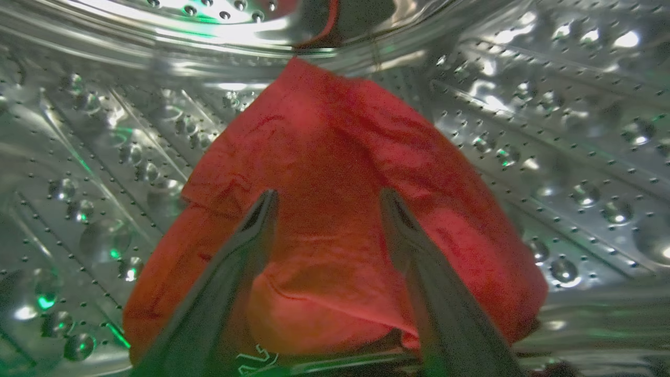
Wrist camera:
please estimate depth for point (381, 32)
~23.5 centimeters
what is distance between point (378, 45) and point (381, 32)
~1.1 centimeters
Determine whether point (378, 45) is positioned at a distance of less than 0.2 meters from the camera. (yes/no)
No
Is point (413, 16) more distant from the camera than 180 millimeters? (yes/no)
Yes
